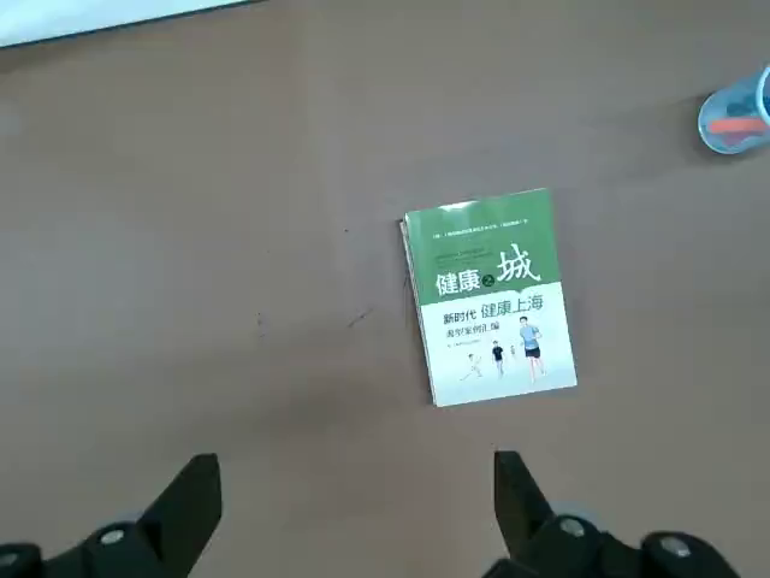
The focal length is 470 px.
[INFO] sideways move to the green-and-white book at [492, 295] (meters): right by 0.13
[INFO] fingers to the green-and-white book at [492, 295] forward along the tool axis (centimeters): 41
